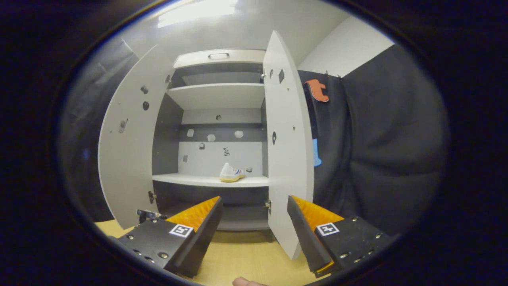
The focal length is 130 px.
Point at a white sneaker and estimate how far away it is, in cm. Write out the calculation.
Position in the image: (231, 174)
Endpoints: (221, 170), (239, 178)
Size in the image = √((239 − 221)² + (178 − 170)²) = 20 px
Physical size ≈ 7.1 cm
Depth = focal length × physical size / size in the image = 130 × 7.1 / 20 = 46.1 cm
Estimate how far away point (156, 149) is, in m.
0.424
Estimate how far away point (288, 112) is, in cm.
24.6
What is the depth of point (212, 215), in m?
0.100
